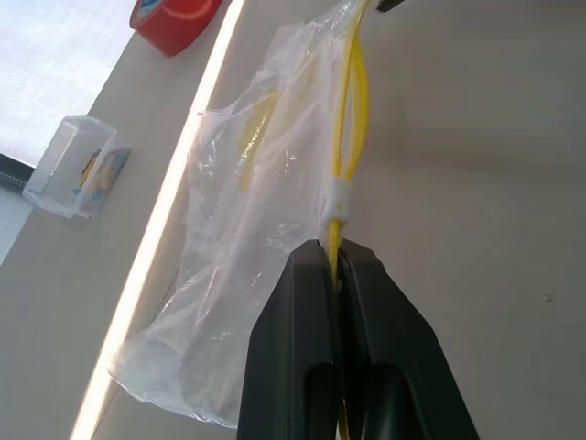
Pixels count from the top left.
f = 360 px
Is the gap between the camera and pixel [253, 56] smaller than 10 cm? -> nope
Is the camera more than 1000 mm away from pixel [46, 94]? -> nope
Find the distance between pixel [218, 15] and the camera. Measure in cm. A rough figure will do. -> about 39 cm
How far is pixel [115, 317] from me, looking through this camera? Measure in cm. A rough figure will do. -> about 29 cm
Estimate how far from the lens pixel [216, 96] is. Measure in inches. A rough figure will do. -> about 13 in
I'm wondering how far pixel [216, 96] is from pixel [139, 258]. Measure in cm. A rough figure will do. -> about 15 cm
